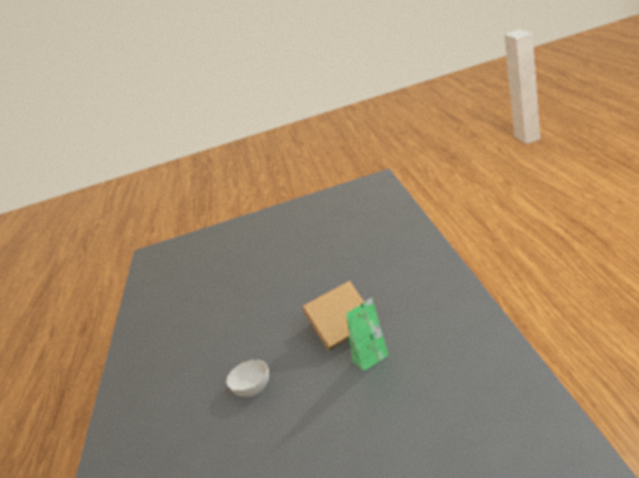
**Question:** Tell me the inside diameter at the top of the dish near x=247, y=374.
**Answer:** 77 millimeters

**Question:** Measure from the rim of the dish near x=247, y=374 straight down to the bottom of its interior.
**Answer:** 24 millimeters

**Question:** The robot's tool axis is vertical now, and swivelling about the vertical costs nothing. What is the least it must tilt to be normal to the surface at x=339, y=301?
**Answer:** 37°

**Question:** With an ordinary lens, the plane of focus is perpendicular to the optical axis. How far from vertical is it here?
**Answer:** 27°

